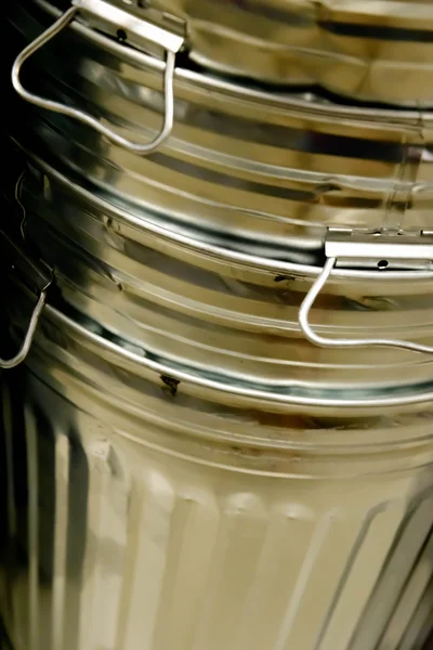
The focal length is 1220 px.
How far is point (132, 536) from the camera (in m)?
1.05
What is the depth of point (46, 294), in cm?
97.0
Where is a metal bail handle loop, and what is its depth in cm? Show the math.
Pixel: (81, 113)
Edges: (18, 54), (172, 128)
Apparent size = √((172 − 18)² + (128 − 54)²) = 171 px
Real size ≈ 11.5 cm
Distance from the camera = focal length × real size ÷ apparent size = 1220 × 11.5 ÷ 171 = 82.0 cm
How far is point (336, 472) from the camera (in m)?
0.97
